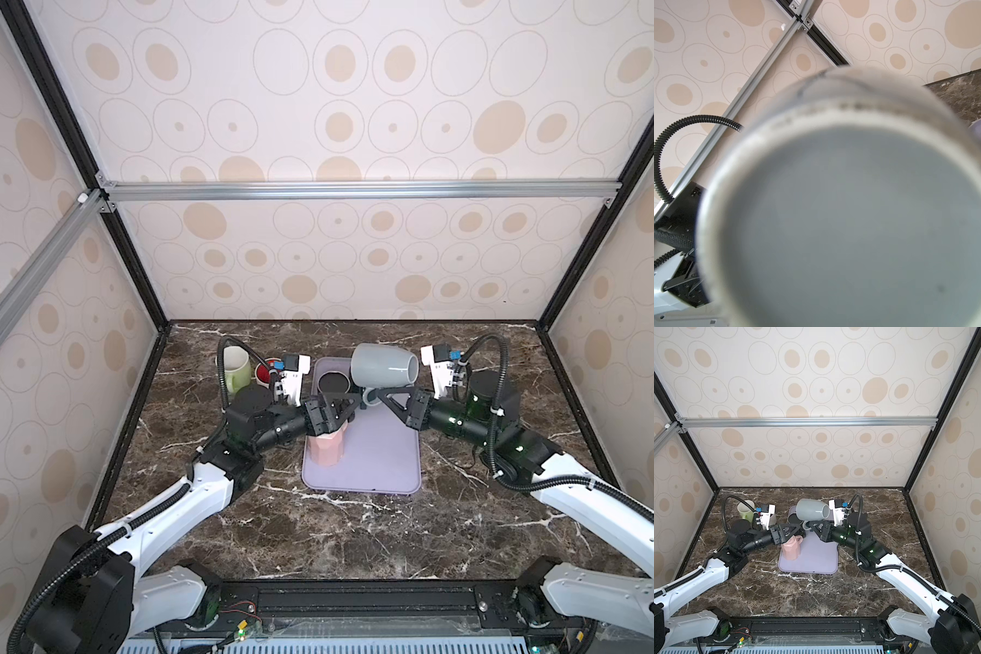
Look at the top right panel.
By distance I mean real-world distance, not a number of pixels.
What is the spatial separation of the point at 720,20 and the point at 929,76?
680 millimetres

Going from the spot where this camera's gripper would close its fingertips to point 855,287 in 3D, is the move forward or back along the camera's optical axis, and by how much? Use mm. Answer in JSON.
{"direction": "back", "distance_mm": 27}

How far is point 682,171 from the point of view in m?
0.60

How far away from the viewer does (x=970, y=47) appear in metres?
0.41

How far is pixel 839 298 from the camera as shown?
66 millimetres

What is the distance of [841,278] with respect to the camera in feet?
0.23

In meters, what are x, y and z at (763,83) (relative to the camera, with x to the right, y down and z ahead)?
(-0.181, -0.260, 0.674)

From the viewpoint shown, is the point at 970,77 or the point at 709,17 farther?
the point at 709,17

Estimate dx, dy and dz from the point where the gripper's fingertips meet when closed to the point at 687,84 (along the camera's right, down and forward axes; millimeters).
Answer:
(-390, -269, 513)

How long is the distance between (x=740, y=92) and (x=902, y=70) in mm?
552

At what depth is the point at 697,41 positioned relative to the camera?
60.3 centimetres

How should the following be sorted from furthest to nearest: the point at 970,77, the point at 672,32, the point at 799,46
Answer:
the point at 799,46 → the point at 672,32 → the point at 970,77

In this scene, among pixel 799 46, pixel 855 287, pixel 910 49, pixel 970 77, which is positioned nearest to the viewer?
pixel 855 287

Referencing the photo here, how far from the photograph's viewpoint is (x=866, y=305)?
6.3 centimetres

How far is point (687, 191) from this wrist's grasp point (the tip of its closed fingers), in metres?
0.21

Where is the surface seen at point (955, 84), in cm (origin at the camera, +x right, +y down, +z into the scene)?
(37.8, -20.3, 44.5)

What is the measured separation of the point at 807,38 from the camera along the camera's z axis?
0.70m

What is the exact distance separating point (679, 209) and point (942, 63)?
2.187 ft

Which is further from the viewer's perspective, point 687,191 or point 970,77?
point 970,77

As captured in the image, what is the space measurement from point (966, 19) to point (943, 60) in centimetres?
11.4

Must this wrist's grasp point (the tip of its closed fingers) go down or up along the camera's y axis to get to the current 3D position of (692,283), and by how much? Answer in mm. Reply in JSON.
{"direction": "down", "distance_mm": 86}

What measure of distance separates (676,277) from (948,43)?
0.70 metres

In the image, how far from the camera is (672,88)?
23.49 inches

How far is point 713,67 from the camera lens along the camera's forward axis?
0.62 m

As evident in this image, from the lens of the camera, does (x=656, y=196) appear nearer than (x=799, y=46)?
Yes

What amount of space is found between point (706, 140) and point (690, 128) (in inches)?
2.25

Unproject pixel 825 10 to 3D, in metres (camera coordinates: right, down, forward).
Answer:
(0.033, -0.479, 0.611)
